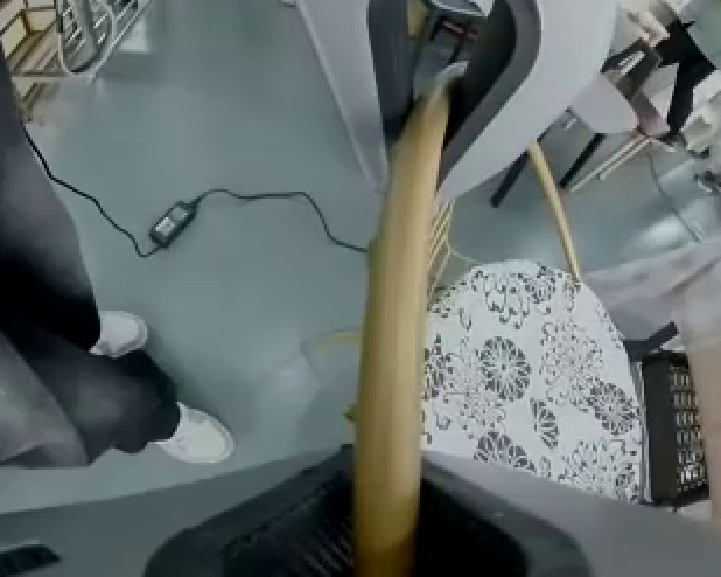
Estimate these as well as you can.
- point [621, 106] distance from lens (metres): 0.920
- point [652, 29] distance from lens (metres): 0.931
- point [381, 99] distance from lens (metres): 0.106
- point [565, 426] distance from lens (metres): 0.401
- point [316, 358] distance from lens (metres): 0.811
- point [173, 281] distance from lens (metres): 0.776
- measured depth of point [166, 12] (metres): 1.061
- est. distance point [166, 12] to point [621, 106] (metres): 1.707
